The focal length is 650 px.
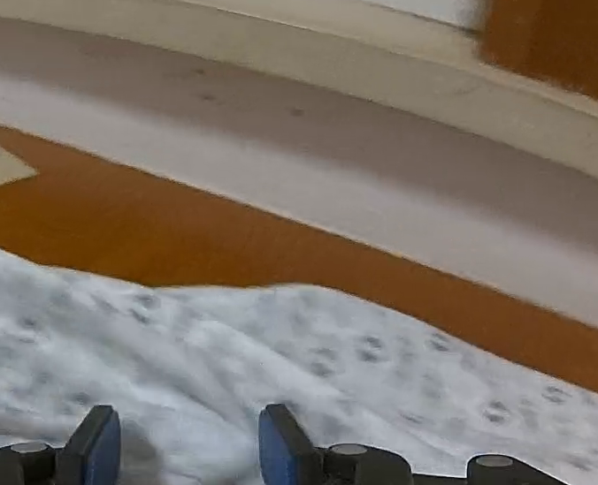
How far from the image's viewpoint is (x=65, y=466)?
0.298 feet

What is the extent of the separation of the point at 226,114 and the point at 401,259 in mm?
123

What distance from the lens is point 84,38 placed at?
366mm

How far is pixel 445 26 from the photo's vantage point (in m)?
0.382

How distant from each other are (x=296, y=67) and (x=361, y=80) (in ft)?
0.099

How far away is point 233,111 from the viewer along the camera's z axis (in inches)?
14.09

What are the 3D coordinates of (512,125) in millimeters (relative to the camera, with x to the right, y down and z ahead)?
(95, -50, 279)

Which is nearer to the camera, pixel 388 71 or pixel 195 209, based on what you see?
pixel 388 71

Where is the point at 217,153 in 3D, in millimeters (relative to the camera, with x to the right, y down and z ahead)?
(-45, -50, 371)

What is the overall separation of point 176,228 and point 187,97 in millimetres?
78

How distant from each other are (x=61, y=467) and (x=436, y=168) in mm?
277

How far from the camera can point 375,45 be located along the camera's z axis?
0.284m

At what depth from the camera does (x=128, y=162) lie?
0.389m

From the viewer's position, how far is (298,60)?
29.6 cm

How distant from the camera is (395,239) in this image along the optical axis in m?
0.356

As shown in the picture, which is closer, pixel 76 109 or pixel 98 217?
pixel 98 217
